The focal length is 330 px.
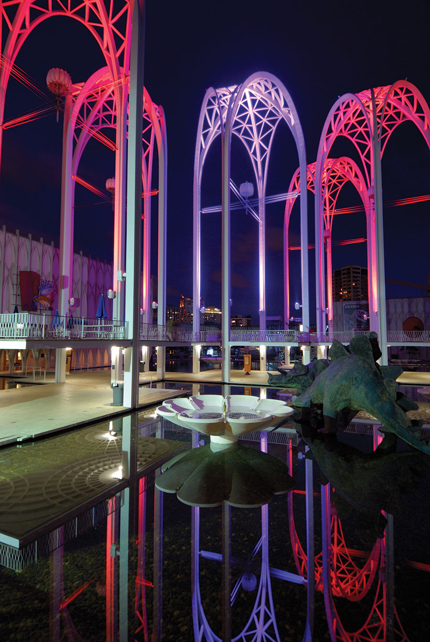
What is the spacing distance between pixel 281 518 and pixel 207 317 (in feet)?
193

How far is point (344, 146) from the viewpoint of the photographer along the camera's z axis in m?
33.8

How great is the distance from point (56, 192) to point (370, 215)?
35643 millimetres

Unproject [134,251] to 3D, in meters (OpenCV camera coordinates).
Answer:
(-3.40, -2.93, 14.19)

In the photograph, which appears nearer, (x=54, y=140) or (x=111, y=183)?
(x=111, y=183)

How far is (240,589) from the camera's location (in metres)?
3.73

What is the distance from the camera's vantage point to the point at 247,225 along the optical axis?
3875cm

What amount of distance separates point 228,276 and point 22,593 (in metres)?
20.1

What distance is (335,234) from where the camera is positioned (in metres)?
59.3

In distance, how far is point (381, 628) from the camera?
10.6ft

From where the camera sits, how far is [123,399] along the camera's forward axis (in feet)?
44.9

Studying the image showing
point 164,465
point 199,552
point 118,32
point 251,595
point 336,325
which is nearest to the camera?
point 251,595

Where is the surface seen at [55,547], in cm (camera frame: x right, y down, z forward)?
(-211, 300, 443)

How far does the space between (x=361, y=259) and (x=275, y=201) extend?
3596 centimetres

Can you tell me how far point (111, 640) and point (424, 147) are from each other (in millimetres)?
49377

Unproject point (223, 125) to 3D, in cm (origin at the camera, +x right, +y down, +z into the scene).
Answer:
(73, -1621, 2773)

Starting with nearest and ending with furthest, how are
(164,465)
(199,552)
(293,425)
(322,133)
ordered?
(199,552) → (164,465) → (293,425) → (322,133)

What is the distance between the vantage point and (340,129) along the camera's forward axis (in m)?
27.0

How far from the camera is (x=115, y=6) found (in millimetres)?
21609

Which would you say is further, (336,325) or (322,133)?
(336,325)

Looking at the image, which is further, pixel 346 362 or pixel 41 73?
pixel 41 73

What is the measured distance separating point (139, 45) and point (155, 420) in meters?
16.1

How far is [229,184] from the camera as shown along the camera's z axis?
22938 mm
